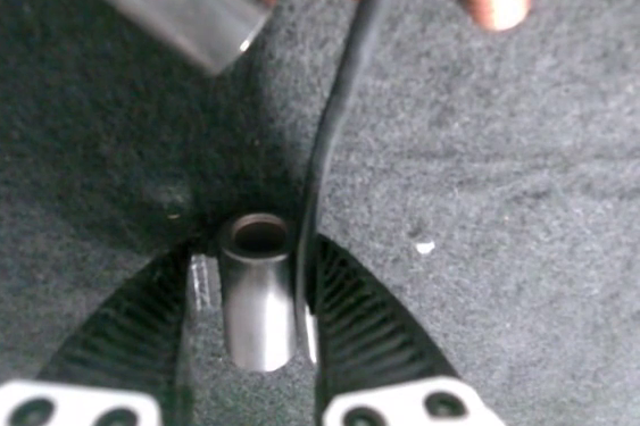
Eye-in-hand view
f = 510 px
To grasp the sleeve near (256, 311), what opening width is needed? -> 0.017 metres
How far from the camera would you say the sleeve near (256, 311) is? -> 0.122 metres
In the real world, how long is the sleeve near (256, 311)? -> 0.041 metres
